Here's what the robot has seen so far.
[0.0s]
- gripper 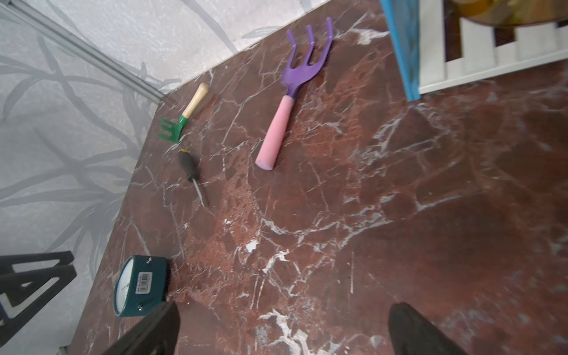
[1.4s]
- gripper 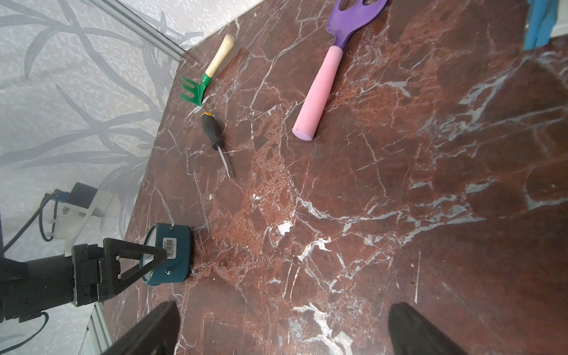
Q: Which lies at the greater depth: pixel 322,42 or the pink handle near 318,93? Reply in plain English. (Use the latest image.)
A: That would be pixel 322,42.
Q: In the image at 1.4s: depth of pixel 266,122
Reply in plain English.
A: It's 332 mm away.
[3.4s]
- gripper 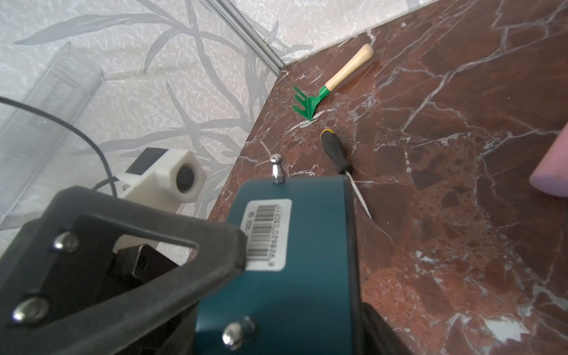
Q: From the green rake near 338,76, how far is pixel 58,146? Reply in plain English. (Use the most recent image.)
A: The distance is about 572 mm.
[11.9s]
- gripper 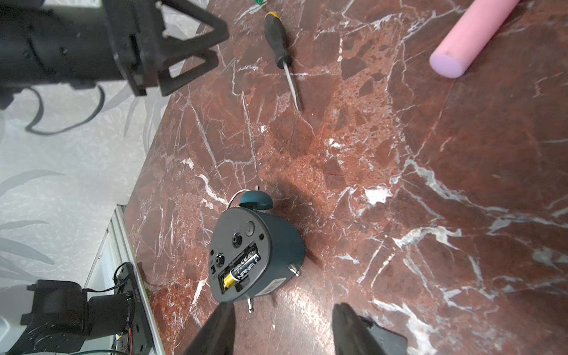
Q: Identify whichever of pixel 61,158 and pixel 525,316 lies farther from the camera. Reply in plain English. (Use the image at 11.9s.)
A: Pixel 61,158, I'd say.
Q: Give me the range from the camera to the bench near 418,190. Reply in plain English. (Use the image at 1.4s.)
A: Around 182 mm.
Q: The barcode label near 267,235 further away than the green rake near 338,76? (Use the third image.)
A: No.
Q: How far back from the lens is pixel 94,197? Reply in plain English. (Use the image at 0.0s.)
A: It's about 642 mm away.
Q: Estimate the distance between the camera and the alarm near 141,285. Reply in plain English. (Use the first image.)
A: The camera is 344 mm from the alarm near 141,285.
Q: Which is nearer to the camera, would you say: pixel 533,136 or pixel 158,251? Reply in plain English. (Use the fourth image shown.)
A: That would be pixel 533,136.
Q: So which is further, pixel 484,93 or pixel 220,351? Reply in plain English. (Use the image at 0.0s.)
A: Pixel 220,351, I'd say.
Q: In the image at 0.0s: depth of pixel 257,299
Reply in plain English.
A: Looks like 262 mm.
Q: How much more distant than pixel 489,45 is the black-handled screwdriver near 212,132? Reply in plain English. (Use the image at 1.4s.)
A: Depth difference is 216 mm.
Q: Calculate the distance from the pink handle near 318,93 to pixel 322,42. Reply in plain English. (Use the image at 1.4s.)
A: The distance is about 90 mm.
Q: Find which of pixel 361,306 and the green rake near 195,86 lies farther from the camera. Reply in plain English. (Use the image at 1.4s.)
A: The green rake near 195,86 is further away.
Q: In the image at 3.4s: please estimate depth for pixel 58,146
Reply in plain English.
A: Roughly 456 mm.
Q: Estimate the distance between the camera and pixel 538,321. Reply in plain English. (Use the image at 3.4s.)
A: 150 mm or so.
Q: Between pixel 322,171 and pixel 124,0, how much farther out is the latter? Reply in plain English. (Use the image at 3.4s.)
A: Close to 130 mm.
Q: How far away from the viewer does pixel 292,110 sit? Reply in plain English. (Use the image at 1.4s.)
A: It's roughly 302 mm from the lens.
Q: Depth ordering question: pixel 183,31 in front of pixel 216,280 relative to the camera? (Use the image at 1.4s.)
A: No.
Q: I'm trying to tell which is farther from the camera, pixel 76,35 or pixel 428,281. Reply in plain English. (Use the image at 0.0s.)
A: Pixel 76,35 lies farther out.
